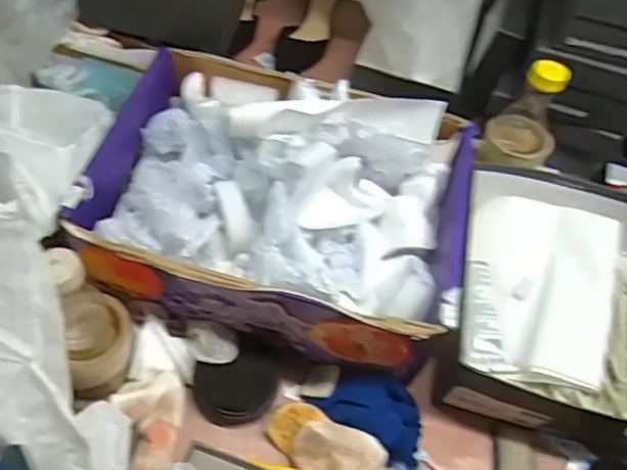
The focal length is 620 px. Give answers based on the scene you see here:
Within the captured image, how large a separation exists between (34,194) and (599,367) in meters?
0.621

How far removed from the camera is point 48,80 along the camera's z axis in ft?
2.688

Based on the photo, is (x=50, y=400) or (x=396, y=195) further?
(x=396, y=195)

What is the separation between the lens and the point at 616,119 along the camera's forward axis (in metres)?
0.869

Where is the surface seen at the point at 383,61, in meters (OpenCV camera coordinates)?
(0.100, -0.256, 0.944)

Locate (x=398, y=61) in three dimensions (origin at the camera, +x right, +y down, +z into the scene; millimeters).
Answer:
(122, -254, 940)

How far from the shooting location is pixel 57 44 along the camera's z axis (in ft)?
2.565

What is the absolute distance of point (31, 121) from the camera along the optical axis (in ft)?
2.152

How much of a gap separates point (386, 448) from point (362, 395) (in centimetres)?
5.9

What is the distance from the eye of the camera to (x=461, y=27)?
1.014 meters

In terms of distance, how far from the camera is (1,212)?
1.535ft

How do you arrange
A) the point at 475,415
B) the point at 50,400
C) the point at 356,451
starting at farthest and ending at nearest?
the point at 475,415, the point at 356,451, the point at 50,400

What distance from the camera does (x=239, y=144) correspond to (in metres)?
0.757

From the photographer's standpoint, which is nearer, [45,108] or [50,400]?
[50,400]

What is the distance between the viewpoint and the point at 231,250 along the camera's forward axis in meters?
0.695

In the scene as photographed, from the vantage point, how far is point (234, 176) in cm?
73.1

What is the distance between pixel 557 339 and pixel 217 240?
15.85 inches

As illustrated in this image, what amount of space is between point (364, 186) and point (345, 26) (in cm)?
42.3

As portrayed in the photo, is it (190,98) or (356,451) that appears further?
(190,98)

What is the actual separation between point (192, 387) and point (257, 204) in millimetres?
216

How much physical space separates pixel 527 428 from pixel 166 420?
15.32 inches

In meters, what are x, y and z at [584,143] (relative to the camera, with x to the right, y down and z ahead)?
(0.399, -0.135, 0.972)

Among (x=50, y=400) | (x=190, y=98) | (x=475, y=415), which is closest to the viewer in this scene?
(x=50, y=400)
